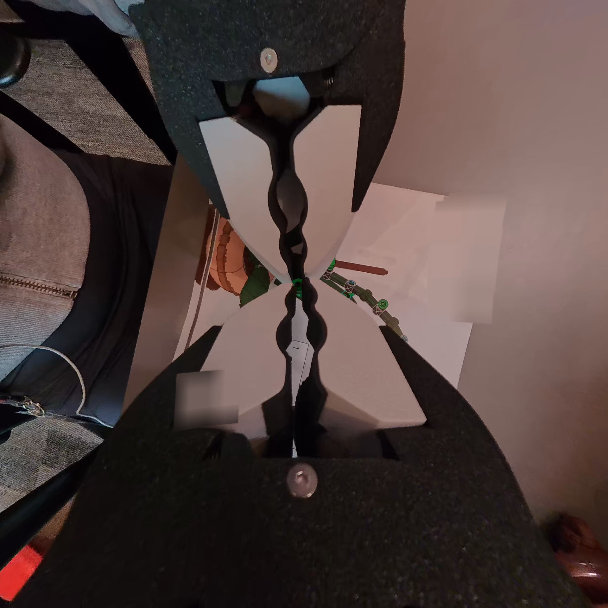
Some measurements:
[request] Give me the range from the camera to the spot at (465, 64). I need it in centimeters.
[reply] 16.0
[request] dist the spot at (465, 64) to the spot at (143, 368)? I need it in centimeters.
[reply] 28.7
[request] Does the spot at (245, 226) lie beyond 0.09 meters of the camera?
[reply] Yes
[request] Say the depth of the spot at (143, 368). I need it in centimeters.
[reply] 17.6
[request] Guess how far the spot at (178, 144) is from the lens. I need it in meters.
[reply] 0.106
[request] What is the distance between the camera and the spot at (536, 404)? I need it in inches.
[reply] 5.9
